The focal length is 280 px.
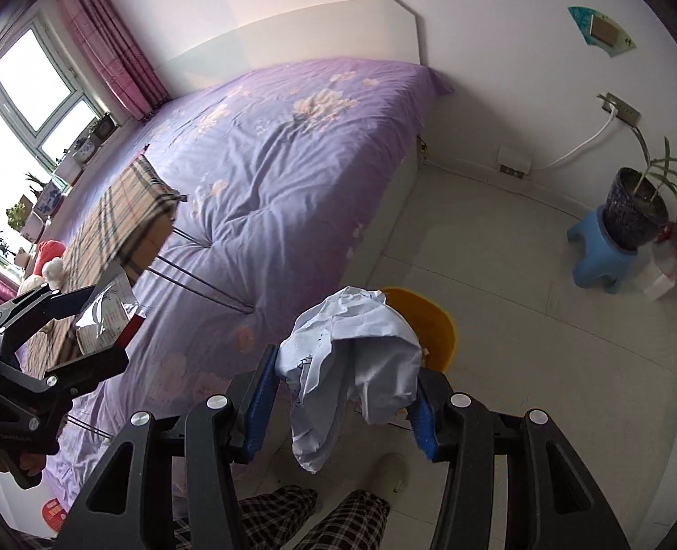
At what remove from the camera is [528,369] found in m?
0.688

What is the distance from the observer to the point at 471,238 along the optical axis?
0.945 metres

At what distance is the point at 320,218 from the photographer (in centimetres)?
51.6

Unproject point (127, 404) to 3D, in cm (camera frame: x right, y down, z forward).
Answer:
(-47.4, 28.7, 42.9)

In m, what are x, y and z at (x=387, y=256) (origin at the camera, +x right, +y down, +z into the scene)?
(0.177, -0.066, 0.989)

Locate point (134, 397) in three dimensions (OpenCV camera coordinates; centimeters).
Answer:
(-44.4, 26.3, 43.0)

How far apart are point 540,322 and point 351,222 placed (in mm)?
731

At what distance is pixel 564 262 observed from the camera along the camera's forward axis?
2.632 ft

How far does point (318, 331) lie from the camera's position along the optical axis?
95 millimetres

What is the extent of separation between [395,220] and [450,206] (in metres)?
0.244

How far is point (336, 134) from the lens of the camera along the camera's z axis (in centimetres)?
61.7

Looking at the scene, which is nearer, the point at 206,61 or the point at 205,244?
the point at 205,244

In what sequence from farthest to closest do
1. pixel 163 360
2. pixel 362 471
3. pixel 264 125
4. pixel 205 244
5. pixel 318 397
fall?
pixel 264 125
pixel 362 471
pixel 205 244
pixel 163 360
pixel 318 397

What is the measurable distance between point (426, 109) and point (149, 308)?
3.228ft

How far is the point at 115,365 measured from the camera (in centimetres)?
10.3

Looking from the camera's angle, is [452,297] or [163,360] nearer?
[163,360]

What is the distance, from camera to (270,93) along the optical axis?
891 mm

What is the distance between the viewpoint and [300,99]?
2.606ft

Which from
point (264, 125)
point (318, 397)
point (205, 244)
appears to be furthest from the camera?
point (264, 125)

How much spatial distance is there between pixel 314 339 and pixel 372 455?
2.636ft

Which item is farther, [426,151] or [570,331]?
[426,151]

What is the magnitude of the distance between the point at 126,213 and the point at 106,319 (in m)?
0.219

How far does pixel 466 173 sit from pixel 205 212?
1051 mm
